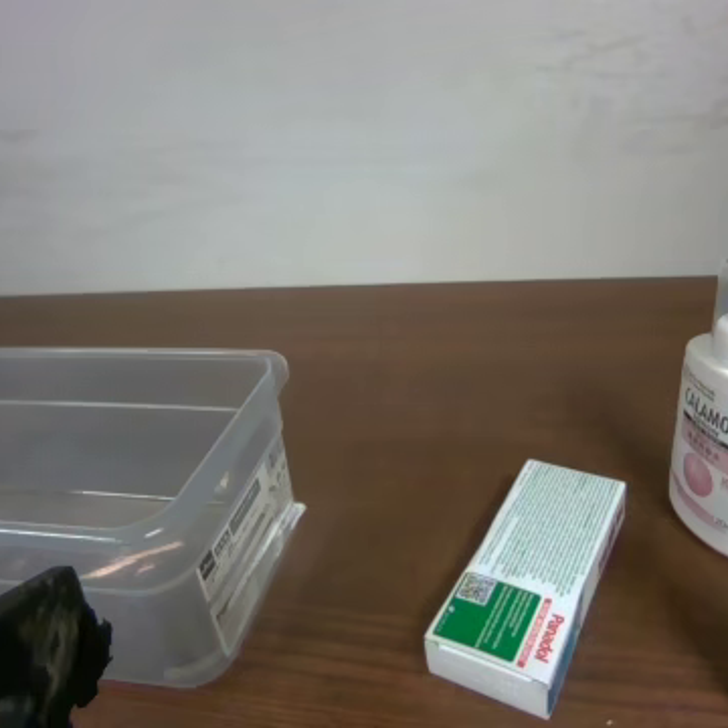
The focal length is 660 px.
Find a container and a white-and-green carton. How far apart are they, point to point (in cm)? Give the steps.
Container: pixel (85, 458), depth: about 39.1 cm
White-and-green carton: pixel (508, 623), depth: about 26.1 cm
Offset in the image plane: about 23.6 cm
Depth offset = 39.1 - 26.1 = 13.0 cm
Total distance = sqrt(offset in the image plane^2 + depth offset^2) = sqrt(23.6^2 + 13.0^2) = 26.9 cm
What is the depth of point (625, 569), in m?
0.311
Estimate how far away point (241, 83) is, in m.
0.590
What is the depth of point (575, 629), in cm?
26.9
